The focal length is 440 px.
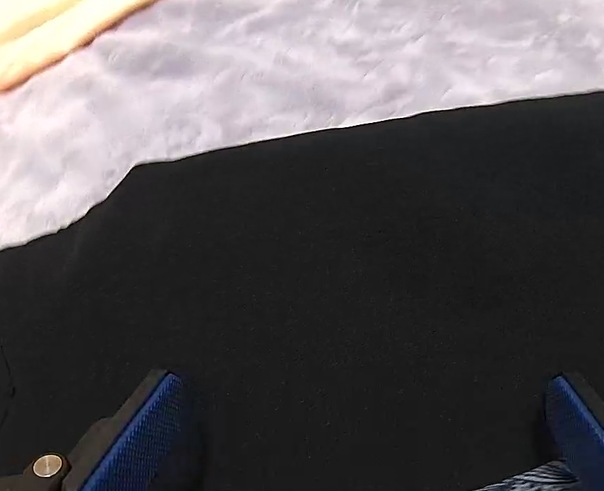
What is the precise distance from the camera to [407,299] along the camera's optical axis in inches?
4.81

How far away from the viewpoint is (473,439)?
96 millimetres

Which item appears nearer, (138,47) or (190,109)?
(190,109)

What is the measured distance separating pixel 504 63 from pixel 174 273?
9.65 inches

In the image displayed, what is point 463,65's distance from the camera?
254 millimetres

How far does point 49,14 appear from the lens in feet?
1.192

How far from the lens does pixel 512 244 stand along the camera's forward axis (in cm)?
12.6

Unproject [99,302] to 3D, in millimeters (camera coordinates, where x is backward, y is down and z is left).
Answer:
(-143, 20, 72)

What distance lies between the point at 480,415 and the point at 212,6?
1.176 ft

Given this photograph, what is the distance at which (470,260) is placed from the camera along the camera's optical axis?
4.93 inches

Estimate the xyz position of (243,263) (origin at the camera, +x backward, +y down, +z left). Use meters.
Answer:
(-0.143, 0.006, 0.019)

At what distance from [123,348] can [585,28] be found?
38.8 cm

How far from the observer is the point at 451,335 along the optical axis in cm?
11.4

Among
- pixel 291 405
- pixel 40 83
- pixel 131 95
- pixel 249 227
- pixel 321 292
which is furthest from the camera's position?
pixel 40 83

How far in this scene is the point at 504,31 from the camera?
0.908 ft

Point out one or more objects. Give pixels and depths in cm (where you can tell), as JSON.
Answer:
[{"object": "peach garment", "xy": [8, 6]}, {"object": "pants", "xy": [362, 261], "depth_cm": 13.2}]

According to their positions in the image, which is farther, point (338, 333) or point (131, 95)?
point (131, 95)

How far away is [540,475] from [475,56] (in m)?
0.261
